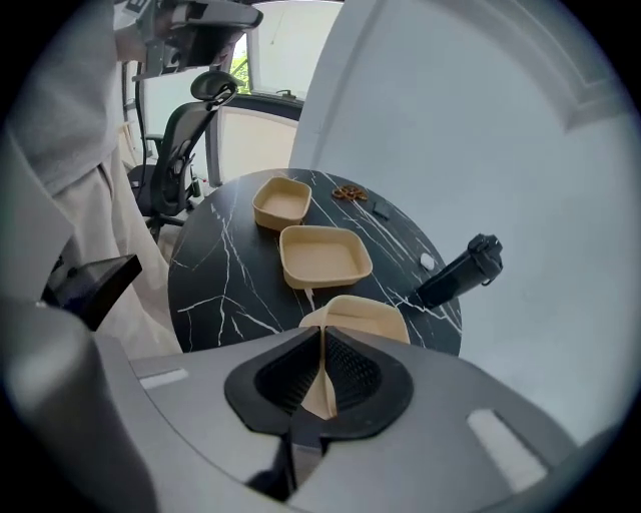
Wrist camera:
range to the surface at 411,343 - 0.258 m
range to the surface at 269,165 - 1.078 m
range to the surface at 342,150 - 0.587 m
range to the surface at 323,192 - 0.505 m
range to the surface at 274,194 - 0.395 m
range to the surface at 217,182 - 1.266 m
